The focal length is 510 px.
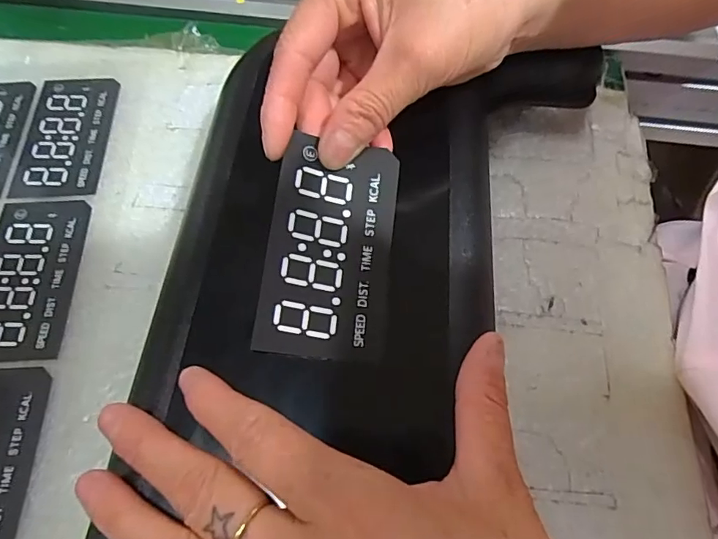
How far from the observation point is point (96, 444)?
225 mm

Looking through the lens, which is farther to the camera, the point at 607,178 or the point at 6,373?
the point at 607,178

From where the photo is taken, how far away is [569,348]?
0.801 ft

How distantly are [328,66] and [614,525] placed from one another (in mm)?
224

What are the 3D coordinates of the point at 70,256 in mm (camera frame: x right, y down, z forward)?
(-152, -7, 270)

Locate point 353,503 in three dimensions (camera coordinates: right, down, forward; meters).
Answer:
(-0.002, 0.061, 0.134)

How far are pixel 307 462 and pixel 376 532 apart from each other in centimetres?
2.7

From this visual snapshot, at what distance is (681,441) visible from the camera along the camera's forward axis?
22.5cm

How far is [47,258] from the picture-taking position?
268 millimetres

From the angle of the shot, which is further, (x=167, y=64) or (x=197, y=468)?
(x=167, y=64)

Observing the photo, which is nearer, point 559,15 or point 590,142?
point 559,15

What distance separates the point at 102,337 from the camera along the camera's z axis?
9.85 inches

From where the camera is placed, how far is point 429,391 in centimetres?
18.4

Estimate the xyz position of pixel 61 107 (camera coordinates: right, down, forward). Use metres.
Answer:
(-0.184, -0.100, 0.318)

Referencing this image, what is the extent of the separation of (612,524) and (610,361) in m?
0.070

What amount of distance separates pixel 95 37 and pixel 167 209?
0.567ft

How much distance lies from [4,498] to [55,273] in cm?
10.6

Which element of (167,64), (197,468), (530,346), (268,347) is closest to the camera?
(197,468)

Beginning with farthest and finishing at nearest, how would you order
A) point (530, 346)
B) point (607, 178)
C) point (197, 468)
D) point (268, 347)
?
point (607, 178) > point (530, 346) > point (268, 347) > point (197, 468)

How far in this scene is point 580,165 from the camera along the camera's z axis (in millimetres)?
294

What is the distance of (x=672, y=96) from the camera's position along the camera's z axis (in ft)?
1.269

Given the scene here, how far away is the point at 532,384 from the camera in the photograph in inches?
9.30

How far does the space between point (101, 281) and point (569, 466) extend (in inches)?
9.43
